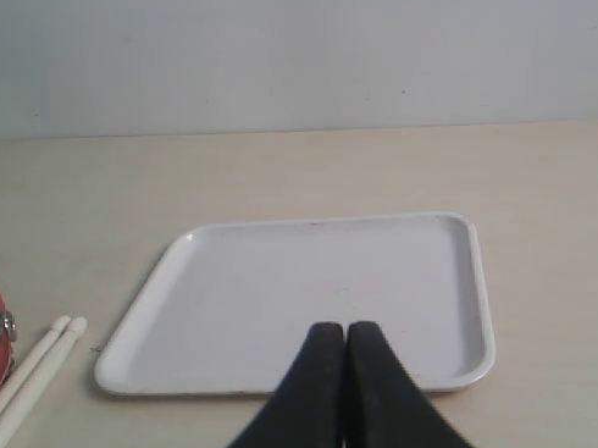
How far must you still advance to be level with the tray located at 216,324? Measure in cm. Approx. 27.8cm.
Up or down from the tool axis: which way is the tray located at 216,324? Move down.
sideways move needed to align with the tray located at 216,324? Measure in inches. About 3.5in left.
